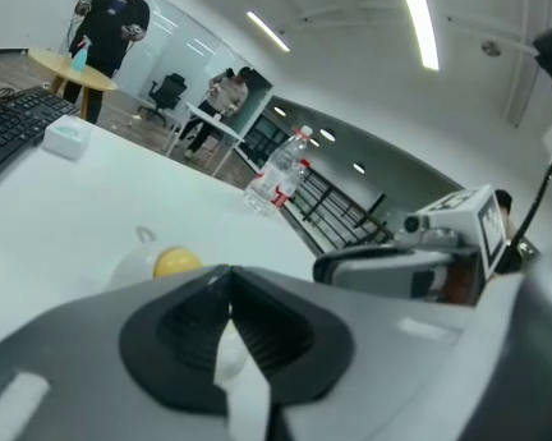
Point [297, 159]: how much farther than the soap dish at pixel [132, 266], in m? Roughly is fine. Just the number. Answer: 0.5
Taking point [198, 156] as the closer one, how much farther is point [258, 93], in m? Roughly is fine. Just the number. Answer: 1.7
From where this photo was taken, how far away is point [267, 261], in m? Roughly is fine. Just the number. Answer: 0.4
distance camera point [113, 129]
Answer in m. Roughly is fine. Just the number. Answer: 1.5
Say whether point [367, 92] sits closer to the lens than point [326, 92] does. Answer: Yes.
I need the actual distance from point [198, 156] to point [113, 129], not the on-screen one. Answer in m. Roughly is fine. Just the number. Answer: 1.5
